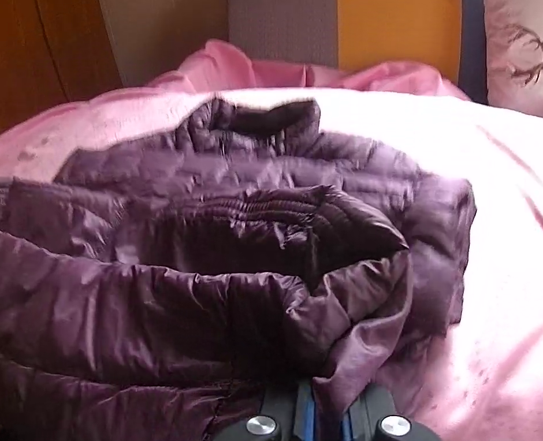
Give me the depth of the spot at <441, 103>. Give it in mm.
491 mm.
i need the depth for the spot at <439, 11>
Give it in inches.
32.5 in.
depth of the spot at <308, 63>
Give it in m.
1.034 m.
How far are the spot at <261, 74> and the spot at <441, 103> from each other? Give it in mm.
686 mm.
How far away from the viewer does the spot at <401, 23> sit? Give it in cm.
88.4 cm.
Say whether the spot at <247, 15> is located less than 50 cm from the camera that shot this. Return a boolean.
False
